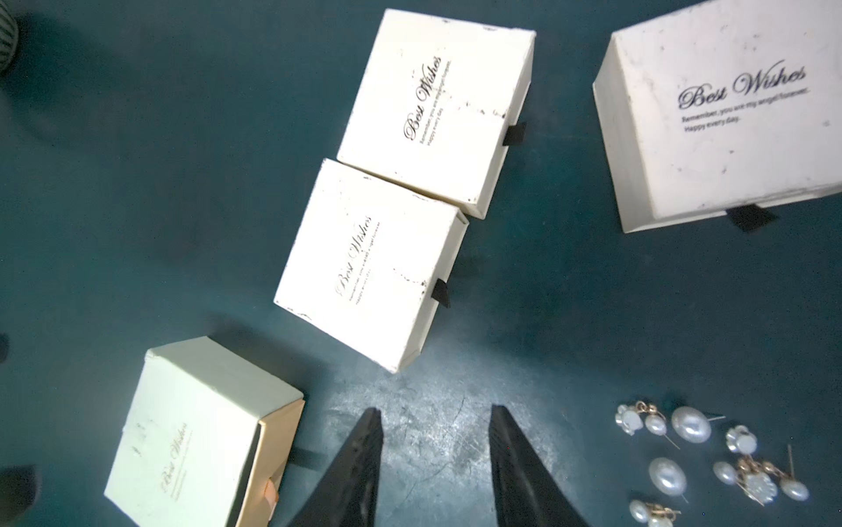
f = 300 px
Question: In a sideways sweep starting at the far right edge of the camera view, does the gripper line up with the pearl earring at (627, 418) after or before its current spot?
Answer: before

Question: If this image were rotated 180 degrees, which side of the pearl earring would the gripper be on, left or right?
Answer: right

